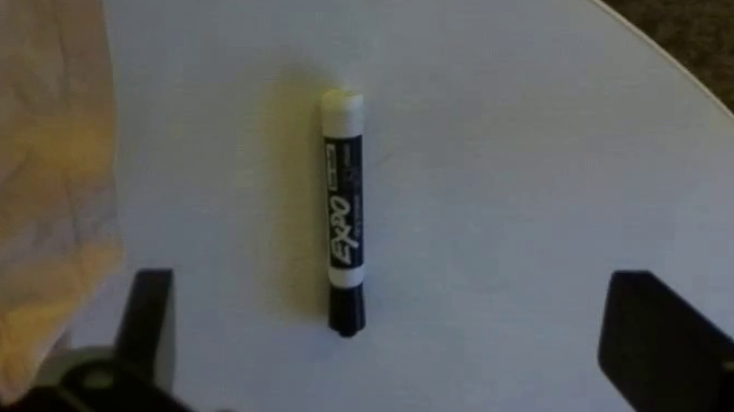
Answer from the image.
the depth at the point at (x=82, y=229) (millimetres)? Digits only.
356
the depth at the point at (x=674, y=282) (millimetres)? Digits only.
446
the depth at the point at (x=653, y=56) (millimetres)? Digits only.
397
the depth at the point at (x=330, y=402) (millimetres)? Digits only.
427
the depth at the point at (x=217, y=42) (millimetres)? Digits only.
346
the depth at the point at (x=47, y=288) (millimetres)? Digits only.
358
